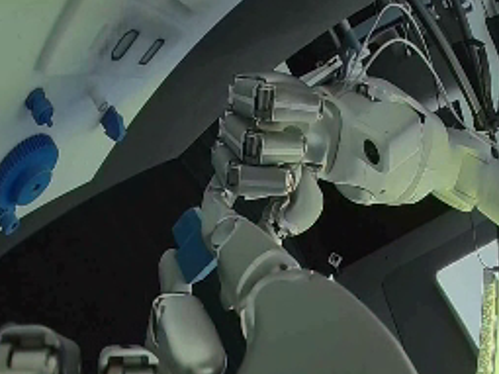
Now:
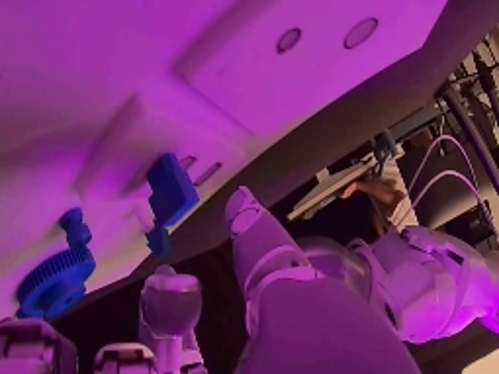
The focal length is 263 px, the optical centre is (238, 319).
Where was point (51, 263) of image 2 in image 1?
[20, 149]
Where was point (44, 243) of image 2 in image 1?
[12, 127]
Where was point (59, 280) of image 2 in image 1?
[27, 167]
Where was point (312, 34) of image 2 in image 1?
out of view
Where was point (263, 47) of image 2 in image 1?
out of view
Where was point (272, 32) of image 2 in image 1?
out of view
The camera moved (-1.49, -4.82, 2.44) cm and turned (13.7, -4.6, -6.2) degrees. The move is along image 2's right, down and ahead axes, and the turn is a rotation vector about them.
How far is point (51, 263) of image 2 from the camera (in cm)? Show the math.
In image 1: (20, 149)
Lens distortion: too large to triangulate
Depth ≈ 14.4 cm
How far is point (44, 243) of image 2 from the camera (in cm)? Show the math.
In image 1: (12, 127)
Lens distortion: too large to triangulate
Depth ≈ 12.5 cm
